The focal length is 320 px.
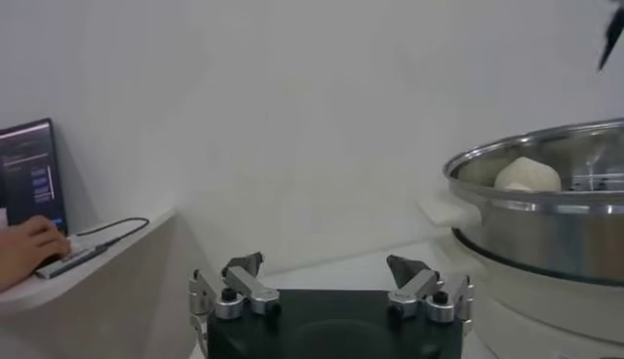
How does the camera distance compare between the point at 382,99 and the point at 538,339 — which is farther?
the point at 382,99

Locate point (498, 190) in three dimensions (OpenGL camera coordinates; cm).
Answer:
(15.9, -0.8, -27.3)

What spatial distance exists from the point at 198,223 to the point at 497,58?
695 millimetres

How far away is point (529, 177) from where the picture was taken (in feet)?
1.31

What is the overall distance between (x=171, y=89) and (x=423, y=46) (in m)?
0.51

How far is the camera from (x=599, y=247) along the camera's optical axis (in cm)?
22.7

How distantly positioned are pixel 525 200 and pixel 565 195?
28 millimetres

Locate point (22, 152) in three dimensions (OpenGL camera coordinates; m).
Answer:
(-0.627, 0.061, -0.684)

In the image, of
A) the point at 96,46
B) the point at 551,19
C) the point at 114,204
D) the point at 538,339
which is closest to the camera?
the point at 538,339

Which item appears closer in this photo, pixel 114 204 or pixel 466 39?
pixel 466 39

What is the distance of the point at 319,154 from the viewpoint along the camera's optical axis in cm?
66.3

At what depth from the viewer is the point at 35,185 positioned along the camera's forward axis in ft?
2.24

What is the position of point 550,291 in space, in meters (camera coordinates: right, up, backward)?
(0.195, -0.091, -0.262)

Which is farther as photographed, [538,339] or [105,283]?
[105,283]

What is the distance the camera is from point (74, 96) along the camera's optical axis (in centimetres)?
67.9

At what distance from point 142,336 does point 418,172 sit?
29.84 inches

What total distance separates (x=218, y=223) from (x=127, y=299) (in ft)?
1.01

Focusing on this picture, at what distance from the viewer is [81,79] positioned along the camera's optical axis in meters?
0.67

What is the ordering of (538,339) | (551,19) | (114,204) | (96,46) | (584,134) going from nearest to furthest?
(538,339) < (584,134) < (551,19) < (96,46) < (114,204)

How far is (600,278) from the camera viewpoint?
0.760ft

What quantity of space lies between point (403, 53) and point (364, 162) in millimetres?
223

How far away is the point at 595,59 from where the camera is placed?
1.904 feet

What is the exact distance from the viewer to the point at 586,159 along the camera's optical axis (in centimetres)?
41.5
